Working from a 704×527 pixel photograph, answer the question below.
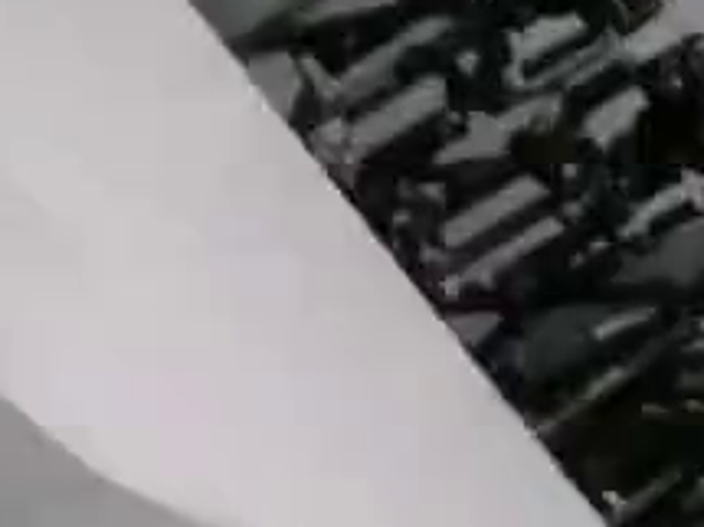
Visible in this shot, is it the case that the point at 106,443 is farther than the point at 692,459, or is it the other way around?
the point at 692,459

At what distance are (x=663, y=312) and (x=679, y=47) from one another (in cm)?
42.7

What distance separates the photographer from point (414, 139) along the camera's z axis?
3.611ft

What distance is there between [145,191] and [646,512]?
51.68 inches

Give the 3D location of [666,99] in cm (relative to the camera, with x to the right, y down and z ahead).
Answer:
(38.6, -19.9, 130.9)

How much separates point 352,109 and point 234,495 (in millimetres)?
799

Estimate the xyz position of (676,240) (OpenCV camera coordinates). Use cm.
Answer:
(48.2, -3.3, 157.9)

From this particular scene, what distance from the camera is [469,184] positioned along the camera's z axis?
127.2 cm

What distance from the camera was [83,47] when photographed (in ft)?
1.515

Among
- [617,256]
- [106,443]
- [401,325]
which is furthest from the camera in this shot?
[617,256]

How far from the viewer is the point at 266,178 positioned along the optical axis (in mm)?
572

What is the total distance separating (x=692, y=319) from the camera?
1455mm

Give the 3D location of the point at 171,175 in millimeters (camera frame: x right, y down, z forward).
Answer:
(-77, -38, 475)

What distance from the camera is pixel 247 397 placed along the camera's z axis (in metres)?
0.430

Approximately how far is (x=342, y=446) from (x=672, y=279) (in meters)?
1.109

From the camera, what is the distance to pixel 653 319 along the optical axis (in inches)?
58.51

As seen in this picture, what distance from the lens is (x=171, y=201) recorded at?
1.514ft

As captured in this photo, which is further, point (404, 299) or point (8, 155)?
point (404, 299)

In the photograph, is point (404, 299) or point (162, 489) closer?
point (162, 489)

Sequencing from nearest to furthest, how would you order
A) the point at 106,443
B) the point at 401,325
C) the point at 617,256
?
the point at 106,443 < the point at 401,325 < the point at 617,256

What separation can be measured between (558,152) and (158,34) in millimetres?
765

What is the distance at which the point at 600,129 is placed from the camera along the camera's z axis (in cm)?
136.5

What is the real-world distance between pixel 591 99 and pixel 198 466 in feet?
3.059
